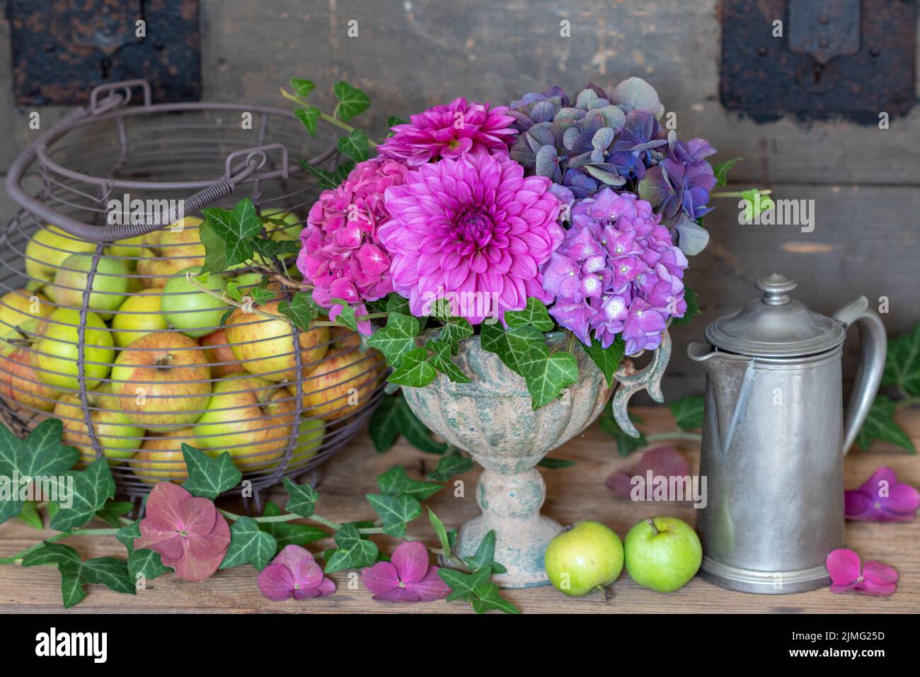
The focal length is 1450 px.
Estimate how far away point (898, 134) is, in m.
0.98
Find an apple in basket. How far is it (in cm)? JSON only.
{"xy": [272, 343], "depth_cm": 82.7}
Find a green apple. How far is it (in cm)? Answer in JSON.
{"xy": [248, 421], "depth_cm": 83.5}
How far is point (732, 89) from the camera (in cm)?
97.3
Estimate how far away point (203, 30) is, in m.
0.97
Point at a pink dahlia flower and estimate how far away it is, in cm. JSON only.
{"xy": [470, 236], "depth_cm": 70.5}
